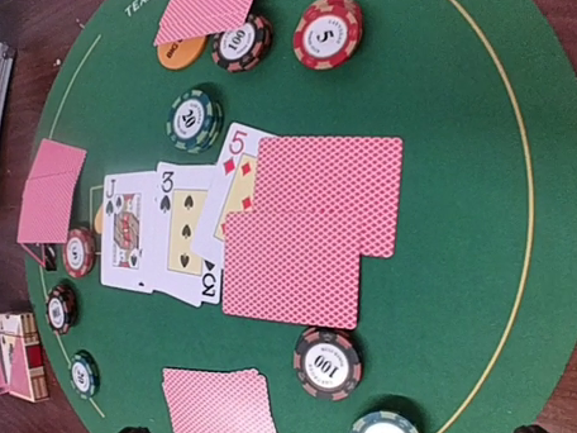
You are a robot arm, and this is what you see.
(1) Find the distance between point (375, 360) and the camera.
Solution: 8.6 inches
(2) Check whether point (352, 257) lies at a greater depth than point (262, 9).
Solution: no
(3) In the actual world, point (375, 360) is how far from point (168, 156)?
Solution: 7.6 inches
(4) Point (168, 156) vs point (387, 47): is the first one farther from the camera?
Solution: yes
(5) distance from point (262, 9) to point (85, 117)?
Solution: 7.5 inches
(6) How far is point (85, 117) from where the picture was taken?
Solution: 13.8 inches
